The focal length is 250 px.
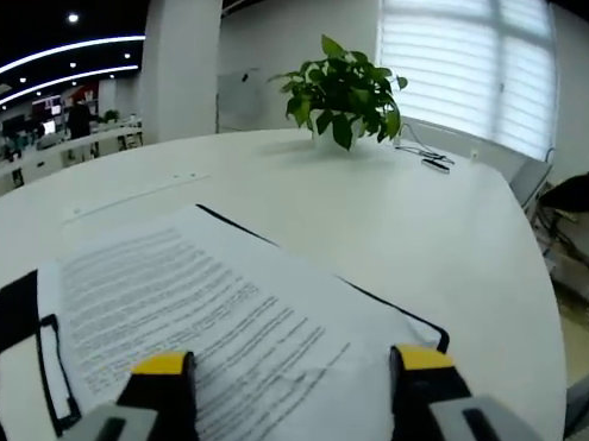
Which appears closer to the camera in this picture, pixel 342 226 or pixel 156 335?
pixel 156 335

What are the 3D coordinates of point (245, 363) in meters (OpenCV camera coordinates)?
(-0.025, 0.074, 0.113)

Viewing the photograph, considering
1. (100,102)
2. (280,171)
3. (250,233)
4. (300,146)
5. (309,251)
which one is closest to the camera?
(309,251)

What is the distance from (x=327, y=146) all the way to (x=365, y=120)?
0.153 m

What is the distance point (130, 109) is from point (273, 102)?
4.983 metres

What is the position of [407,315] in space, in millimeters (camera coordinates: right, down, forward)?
(84, 69, 161)

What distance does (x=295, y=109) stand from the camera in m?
0.719

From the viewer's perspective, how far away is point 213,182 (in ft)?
1.331

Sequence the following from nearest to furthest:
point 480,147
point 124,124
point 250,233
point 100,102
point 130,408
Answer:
point 130,408
point 250,233
point 480,147
point 124,124
point 100,102

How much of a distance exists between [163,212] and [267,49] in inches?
130.48

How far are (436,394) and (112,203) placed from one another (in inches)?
16.89

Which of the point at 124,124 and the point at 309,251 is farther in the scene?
the point at 124,124

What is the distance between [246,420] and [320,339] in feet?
0.206

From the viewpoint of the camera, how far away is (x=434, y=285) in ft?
0.636

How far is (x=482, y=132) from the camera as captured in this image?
1571 millimetres

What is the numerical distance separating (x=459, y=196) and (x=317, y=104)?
1.460ft

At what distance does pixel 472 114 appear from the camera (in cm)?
157.9

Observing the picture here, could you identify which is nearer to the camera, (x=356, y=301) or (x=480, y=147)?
(x=356, y=301)

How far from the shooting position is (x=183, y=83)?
7.251ft

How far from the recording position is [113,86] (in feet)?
14.891

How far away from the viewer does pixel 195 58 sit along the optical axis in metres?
2.172

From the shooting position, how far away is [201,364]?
10.9cm

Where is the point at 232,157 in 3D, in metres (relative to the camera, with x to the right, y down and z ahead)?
(-0.150, -0.156, 0.588)
